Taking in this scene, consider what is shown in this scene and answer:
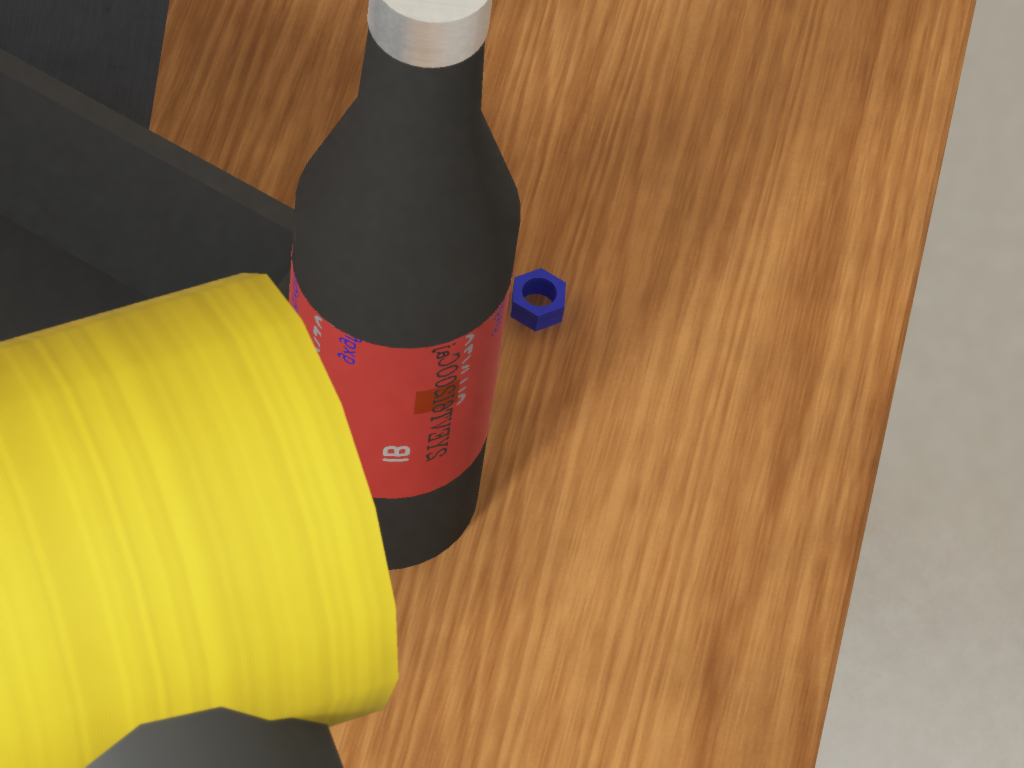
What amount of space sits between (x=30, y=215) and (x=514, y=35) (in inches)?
6.98

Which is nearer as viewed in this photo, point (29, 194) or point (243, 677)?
point (243, 677)

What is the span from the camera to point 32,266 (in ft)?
3.400

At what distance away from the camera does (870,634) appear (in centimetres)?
186.7

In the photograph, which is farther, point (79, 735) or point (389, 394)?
point (389, 394)

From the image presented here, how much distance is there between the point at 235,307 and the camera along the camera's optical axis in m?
0.520

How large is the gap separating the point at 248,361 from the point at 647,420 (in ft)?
1.722

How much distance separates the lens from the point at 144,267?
1.022 m

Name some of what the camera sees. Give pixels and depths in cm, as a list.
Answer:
- nut (542, 287): 104.8 cm

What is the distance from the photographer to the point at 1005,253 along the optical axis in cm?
202.5

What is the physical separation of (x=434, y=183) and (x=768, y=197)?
0.810 feet

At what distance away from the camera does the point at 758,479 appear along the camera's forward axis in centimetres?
102.0

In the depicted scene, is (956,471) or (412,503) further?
(956,471)

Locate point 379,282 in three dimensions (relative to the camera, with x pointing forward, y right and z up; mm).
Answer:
(874, -34, 26)

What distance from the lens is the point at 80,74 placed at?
1.083m

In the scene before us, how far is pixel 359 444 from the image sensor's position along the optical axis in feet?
3.071

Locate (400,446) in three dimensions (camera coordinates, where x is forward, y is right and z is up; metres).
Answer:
(0.935, -0.031, -0.017)

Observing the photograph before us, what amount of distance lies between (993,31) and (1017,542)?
0.378 meters
